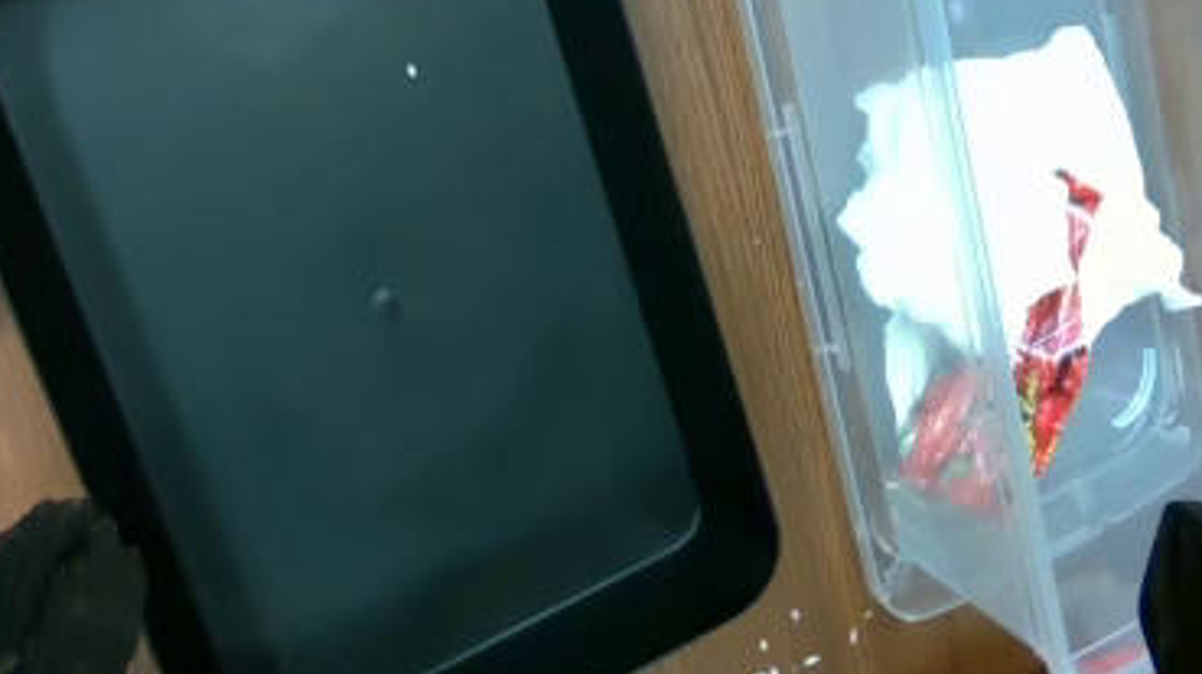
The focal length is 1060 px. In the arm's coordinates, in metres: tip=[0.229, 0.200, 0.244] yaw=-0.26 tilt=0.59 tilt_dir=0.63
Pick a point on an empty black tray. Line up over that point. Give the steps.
Empty black tray: pixel (350, 249)
Spot straight below the gripper: (315, 281)
Offset right in the image ≈ 0.011 m
Offset up in the image ≈ 0.010 m
Image right, in the arm's axes = (cos(yaw), sin(yaw)) = (cos(-0.26), sin(-0.26)) = (0.966, -0.257)
Image up, in the arm's axes = (-sin(yaw), cos(yaw)) = (0.257, 0.966)
Move = offset right · image right + offset up · image up = 0.011 · (0.966, -0.257) + 0.010 · (0.257, 0.966) = (0.013, 0.007) m
Target = tip + move = (0.229, 0.200) + (0.013, 0.007) = (0.242, 0.207) m
Distance to move = √(0.013² + 0.007²) = 0.015 m
Already lined up (within 0.02 m)? 0.015 < 0.02, so yes
